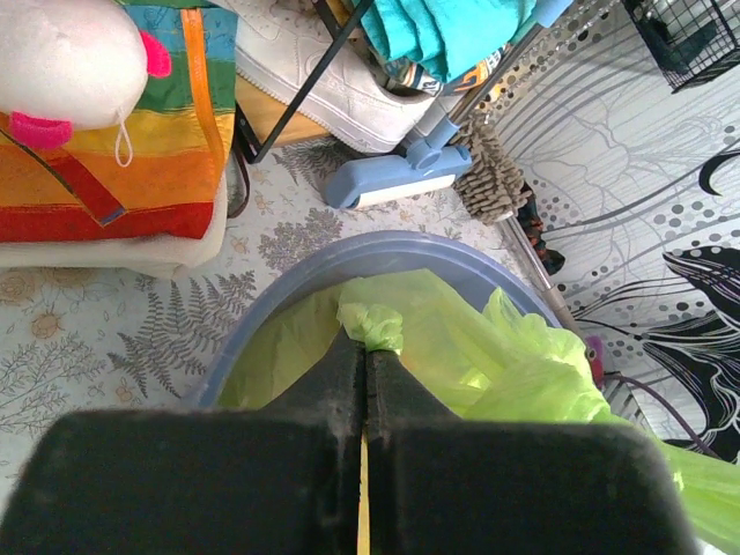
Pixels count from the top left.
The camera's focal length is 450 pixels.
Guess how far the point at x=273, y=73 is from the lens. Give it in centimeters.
Approximately 49.2 cm.
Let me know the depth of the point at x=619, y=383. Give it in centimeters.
About 80.3 cm from the camera.
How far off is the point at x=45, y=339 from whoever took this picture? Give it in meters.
0.352 m, roughly.
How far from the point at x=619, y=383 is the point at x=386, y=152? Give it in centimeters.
Around 59.7 cm.
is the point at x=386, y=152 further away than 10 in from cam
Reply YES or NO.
YES.
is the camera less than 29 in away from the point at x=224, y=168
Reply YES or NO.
YES.
